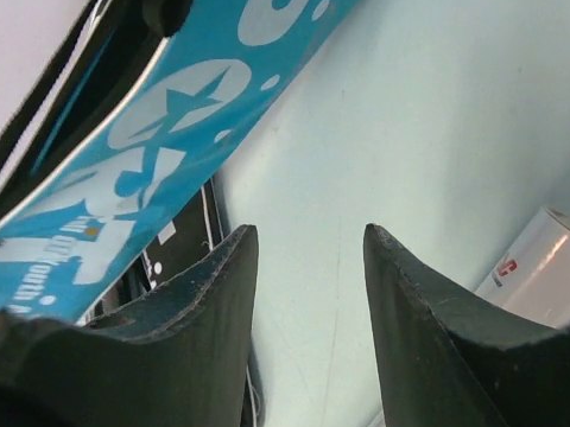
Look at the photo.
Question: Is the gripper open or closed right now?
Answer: It is open.

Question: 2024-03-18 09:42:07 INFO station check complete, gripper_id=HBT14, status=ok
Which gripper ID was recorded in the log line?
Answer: The recorded gripper ID is HBT14.

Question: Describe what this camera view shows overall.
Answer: Two black gripper fingers reach in from the bottom over a pale, smooth surface. On the left is a bright blue item with white shapes and lettering, with something black beside it. A white, rounded object with a small red mark lies at the lower right, partly hidden by a finger.

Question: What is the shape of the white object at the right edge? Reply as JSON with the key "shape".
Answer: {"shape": "cylinder"}

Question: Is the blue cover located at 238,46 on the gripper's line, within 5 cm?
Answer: no

